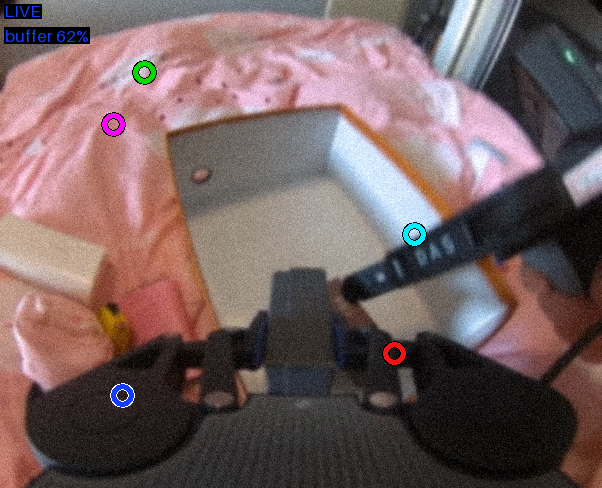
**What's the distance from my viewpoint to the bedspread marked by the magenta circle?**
About 32.2 centimetres.

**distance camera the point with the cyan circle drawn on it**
About 29.3 centimetres.

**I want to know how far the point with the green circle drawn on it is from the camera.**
About 46.8 centimetres.

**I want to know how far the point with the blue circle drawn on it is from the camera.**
About 5.3 centimetres.

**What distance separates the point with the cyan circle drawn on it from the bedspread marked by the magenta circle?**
About 44.3 centimetres.

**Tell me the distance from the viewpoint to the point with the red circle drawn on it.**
About 8.2 centimetres.

